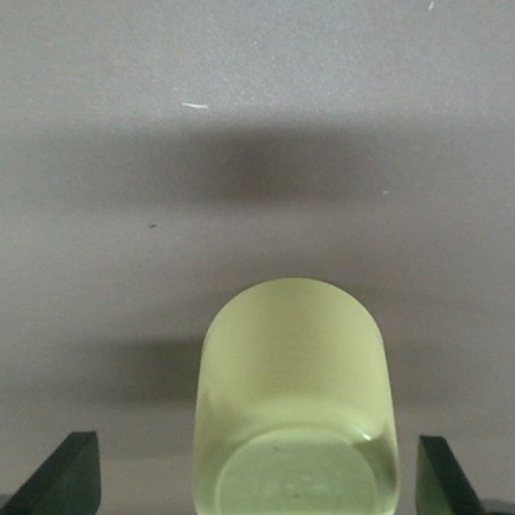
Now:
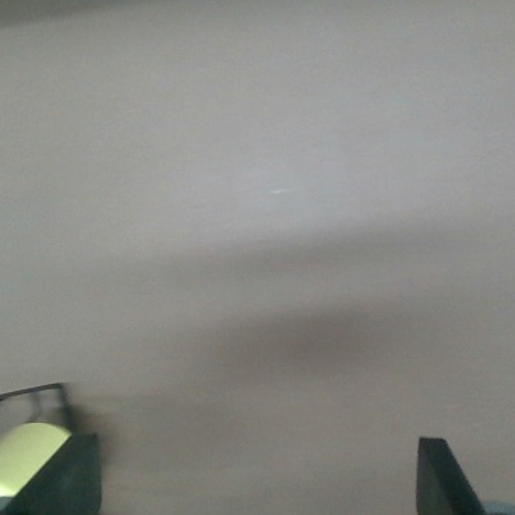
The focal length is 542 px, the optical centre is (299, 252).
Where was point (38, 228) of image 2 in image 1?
out of view
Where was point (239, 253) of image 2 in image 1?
[95, 250]
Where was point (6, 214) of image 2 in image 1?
out of view
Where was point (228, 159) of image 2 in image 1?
[73, 13]
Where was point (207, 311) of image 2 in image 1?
[18, 374]
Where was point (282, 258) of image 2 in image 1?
[198, 272]
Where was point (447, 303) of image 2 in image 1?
out of view
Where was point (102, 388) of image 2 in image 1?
out of view
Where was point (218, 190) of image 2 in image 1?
[47, 91]
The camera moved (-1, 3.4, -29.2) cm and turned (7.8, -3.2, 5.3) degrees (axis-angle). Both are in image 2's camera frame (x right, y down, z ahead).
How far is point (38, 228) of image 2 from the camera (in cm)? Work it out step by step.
In image 1: out of view, so can't triangulate
Depth by eye ≈ 50.4 cm
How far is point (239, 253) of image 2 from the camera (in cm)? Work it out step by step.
In image 1: (95, 250)
Lens distortion: small
With the camera's turn undone = (95, 250) rotated by (-7.8, 3.2, -5.3) degrees = (131, 341)
Parallax in x = 131 − 239 = -108 px
Pixels from centre = 131 − 299 = -168 px
Depth = (focal length × move right − pixels from centre × move ahead) / parallax = (542 × (-1) − (-168) × (-29.2)) / (-108) = (-542 − 4905.6) / (-108) = -5447.6 / (-108) = 50.4 cm
